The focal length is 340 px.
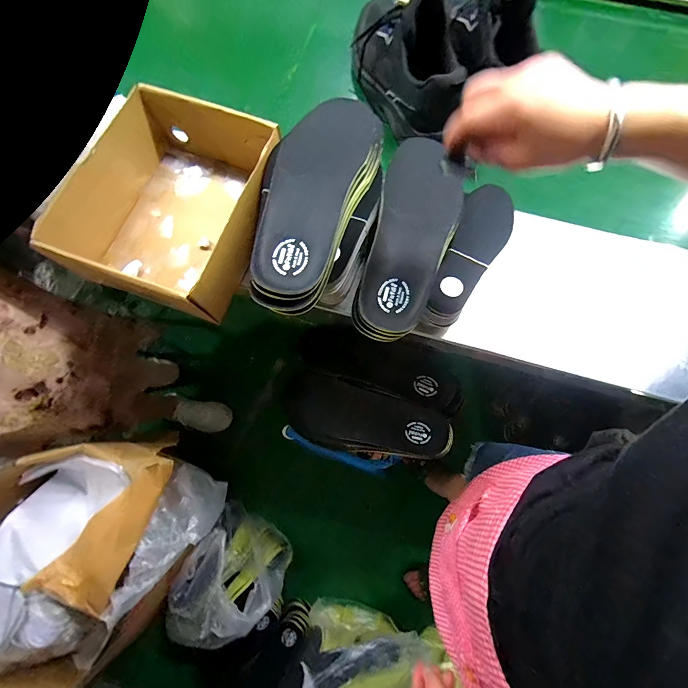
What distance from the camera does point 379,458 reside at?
0.645 meters

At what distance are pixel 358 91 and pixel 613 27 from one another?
2.085ft

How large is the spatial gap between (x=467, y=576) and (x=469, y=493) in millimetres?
122

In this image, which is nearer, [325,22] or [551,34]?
[325,22]

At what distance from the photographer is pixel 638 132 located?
0.748 ft

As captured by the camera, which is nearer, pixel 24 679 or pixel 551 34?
pixel 24 679

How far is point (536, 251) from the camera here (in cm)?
54.8

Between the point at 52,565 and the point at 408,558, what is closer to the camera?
the point at 52,565

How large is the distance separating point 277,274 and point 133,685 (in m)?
1.078

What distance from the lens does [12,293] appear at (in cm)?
70.1

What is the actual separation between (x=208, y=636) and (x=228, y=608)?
0.086 metres

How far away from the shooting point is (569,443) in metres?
0.959

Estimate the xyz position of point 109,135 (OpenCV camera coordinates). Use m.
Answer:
(-0.315, -0.279, 0.456)

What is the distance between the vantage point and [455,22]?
0.551m

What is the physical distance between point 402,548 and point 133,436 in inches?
33.66

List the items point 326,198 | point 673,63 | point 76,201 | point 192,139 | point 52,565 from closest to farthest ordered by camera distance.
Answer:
point 326,198 < point 76,201 < point 192,139 < point 52,565 < point 673,63

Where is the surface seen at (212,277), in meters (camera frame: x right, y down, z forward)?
(-0.160, -0.081, 0.413)

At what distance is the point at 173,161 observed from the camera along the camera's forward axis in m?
0.540

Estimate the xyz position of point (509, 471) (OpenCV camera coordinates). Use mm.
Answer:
(234, 179, 479)

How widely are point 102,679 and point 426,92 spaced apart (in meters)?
1.373

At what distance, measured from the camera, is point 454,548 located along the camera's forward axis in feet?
1.574

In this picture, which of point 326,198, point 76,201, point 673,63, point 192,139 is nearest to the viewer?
point 326,198

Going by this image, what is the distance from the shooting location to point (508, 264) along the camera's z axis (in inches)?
22.40
